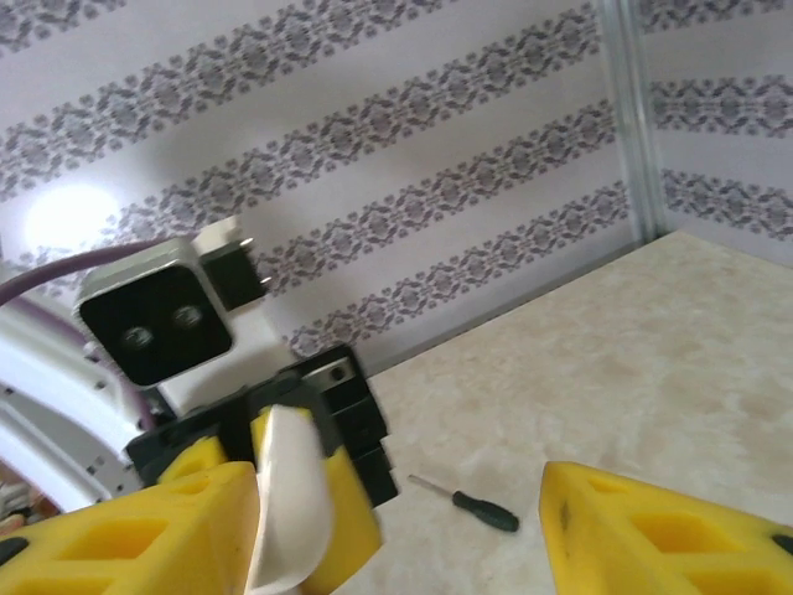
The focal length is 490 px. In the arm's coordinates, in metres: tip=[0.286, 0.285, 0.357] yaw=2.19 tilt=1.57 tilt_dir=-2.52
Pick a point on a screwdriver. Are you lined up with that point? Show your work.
Screwdriver: pixel (483, 506)
Spot straight below the gripper: below the image
Error right in the image: about -0.031 m
Error up in the image: about 0.269 m
Image right, in the arm's axes = (cos(yaw), sin(yaw)) = (cos(2.19), sin(2.19)) = (-0.580, 0.814)
Image up, in the arm's axes = (-sin(yaw), cos(yaw)) = (-0.814, -0.580)
Move = error right * image right + error up * image up = -0.031 * (-0.580, 0.814) + 0.269 * (-0.814, -0.580) = (-0.201, -0.181) m
New position = tip + move = (0.286, 0.285) + (-0.201, -0.181) = (0.085, 0.104) m
Length of the move = sqrt((-0.201)^2 + (-0.181)^2) = 0.270 m
Lined up (within 0.02 m)? 0.270 >= 0.02, so no
